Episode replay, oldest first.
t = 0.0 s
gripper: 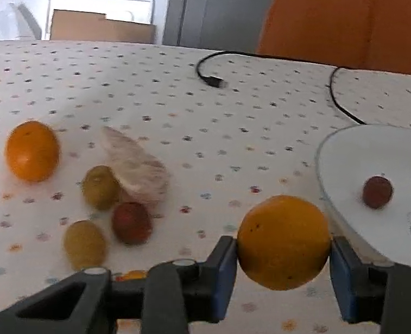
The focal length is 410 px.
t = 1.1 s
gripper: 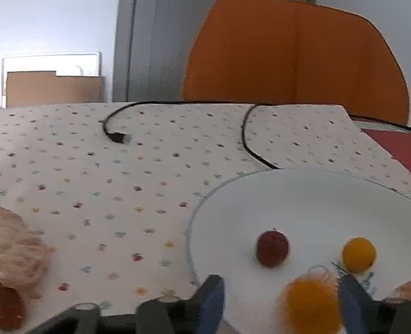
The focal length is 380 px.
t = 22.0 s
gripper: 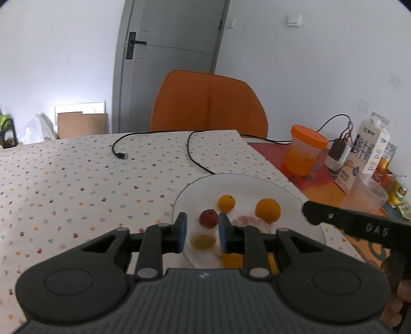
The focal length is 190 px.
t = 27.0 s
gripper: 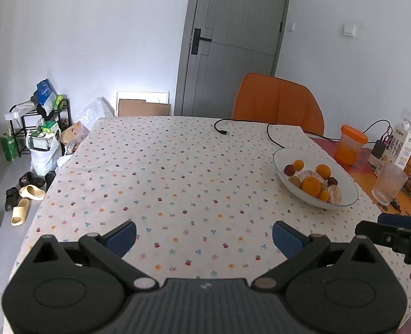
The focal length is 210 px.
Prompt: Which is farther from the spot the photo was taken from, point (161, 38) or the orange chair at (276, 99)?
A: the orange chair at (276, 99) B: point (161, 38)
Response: B

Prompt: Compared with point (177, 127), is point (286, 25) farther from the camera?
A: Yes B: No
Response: A

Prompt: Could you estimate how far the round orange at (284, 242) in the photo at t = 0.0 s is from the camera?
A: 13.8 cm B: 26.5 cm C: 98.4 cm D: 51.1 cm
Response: A

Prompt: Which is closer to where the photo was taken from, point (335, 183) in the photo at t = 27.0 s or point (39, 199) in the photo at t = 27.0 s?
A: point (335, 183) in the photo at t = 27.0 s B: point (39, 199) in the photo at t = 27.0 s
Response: A

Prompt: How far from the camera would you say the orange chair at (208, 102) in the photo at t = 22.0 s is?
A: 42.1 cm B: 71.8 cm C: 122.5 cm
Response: B

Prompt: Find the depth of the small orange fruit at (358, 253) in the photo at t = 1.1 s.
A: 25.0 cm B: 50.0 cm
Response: A

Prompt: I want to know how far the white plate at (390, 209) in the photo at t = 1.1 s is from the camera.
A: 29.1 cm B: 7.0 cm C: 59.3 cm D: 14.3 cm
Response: A

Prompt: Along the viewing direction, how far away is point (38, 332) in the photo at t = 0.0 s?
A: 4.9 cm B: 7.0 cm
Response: B

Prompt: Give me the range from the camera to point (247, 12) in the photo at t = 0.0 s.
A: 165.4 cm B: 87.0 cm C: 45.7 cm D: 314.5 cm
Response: A

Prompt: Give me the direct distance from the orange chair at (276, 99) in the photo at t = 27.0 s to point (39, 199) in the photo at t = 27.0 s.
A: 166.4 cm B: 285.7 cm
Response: A

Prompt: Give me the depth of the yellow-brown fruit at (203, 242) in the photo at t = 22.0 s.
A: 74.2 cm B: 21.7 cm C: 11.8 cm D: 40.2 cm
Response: B

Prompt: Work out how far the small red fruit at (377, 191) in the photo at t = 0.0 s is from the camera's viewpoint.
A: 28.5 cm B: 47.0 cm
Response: A

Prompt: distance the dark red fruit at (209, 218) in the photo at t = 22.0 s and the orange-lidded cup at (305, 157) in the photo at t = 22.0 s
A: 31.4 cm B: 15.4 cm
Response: A

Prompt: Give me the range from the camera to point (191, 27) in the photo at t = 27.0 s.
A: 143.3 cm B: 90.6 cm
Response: A

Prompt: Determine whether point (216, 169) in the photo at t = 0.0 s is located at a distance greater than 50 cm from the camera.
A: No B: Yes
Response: A

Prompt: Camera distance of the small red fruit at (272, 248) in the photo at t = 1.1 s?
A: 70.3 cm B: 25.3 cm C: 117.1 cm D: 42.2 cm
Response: B

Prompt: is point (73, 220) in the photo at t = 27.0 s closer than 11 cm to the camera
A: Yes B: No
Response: B

